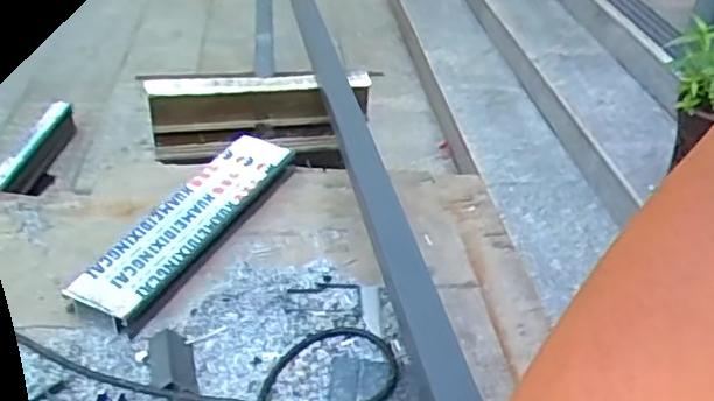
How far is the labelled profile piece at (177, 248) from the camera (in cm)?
83.3
